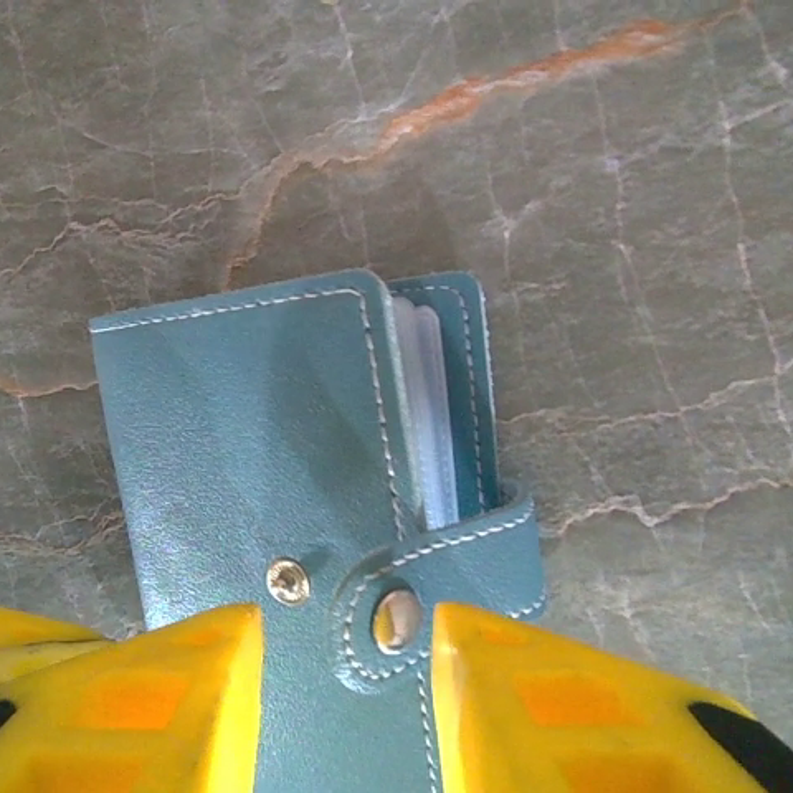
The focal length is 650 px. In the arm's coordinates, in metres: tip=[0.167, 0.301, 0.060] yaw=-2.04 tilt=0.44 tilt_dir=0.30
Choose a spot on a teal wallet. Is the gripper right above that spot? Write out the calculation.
Teal wallet: pixel (286, 474)
Where the gripper would land: (370, 600)
Offset right in the picture ≈ -0.016 m
Offset up in the picture ≈ 0.019 m
Picture right, in the arm's axes = (cos(yaw), sin(yaw)) = (cos(-2.04), sin(-2.04)) = (-0.452, -0.892)
Picture up, in the arm's axes = (-sin(yaw), cos(yaw)) = (0.892, -0.452)
Move = offset right × picture right + offset up × picture up = -0.016 × (-0.452, -0.892) + 0.019 × (0.892, -0.452) = (0.024, 0.006) m
Target = tip + move = (0.167, 0.301) + (0.024, 0.006) = (0.191, 0.307) m
Length of the move = √(0.024² + 0.006²) = 0.025 m
Lined up (within 0.02 m)? 0.025 ≥ 0.02, so no
